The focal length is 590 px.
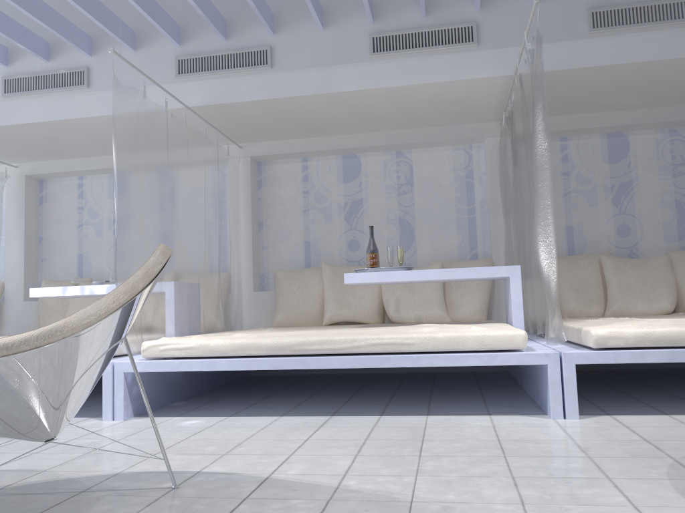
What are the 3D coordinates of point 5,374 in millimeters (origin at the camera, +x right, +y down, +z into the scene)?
(-771, 270, 1358)

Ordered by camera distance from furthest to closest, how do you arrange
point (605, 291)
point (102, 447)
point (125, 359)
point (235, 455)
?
point (605, 291) → point (125, 359) → point (102, 447) → point (235, 455)

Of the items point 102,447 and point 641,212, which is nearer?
point 102,447

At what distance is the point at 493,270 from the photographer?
3542 mm

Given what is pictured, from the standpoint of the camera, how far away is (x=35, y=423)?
1.50m

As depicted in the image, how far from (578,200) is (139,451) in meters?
3.91

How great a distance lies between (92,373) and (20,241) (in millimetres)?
4543

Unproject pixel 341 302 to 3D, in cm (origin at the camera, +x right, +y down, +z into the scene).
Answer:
(-1, 37, 472)

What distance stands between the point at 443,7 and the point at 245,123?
1699mm

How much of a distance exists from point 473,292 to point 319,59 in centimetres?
209

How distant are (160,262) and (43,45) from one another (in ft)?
11.3

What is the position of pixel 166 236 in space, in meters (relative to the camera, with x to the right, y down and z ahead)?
(-1.11, -0.13, 3.76)

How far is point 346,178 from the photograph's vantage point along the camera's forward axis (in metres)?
5.21

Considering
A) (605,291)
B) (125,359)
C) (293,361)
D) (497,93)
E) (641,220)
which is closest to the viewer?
(293,361)

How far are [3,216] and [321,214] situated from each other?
317cm

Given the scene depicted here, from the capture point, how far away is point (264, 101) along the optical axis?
4.16m

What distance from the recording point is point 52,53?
4.45 metres

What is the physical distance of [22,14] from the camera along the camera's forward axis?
4.52 m

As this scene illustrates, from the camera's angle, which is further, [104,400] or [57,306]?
[57,306]

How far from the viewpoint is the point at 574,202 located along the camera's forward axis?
485cm

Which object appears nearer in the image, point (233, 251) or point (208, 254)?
point (208, 254)

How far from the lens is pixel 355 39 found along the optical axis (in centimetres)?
404

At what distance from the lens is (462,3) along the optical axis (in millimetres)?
3931
